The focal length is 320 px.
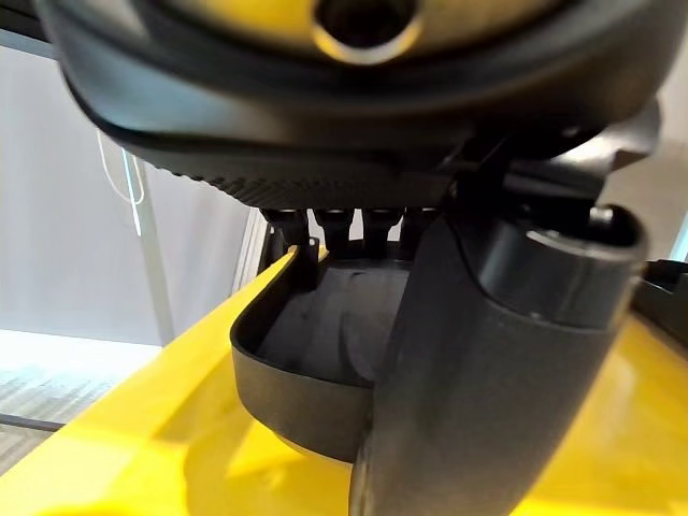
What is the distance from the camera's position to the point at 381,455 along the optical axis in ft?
0.284

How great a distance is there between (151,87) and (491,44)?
0.049 meters

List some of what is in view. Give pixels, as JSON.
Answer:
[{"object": "panel", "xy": [65, 216]}]

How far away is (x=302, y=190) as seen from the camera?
3.14 inches

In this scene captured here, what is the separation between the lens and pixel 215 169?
0.063m

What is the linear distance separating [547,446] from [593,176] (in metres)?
0.055

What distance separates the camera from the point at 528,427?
6.5 cm

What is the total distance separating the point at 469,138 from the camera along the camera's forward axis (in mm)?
55

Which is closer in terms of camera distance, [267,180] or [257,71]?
[257,71]

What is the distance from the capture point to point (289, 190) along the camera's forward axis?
0.080 meters

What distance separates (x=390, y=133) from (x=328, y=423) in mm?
99

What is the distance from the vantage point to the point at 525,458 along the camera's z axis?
7.0 centimetres

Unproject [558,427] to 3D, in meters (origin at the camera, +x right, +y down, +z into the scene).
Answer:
(0.041, 0.032, 0.067)

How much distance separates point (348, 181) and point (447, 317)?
3.5 cm

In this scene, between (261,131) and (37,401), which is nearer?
(261,131)

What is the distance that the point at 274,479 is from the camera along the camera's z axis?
0.405 ft

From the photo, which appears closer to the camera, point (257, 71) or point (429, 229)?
point (257, 71)

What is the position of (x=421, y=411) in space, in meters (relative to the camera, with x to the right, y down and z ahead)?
(0.014, 0.031, 0.072)
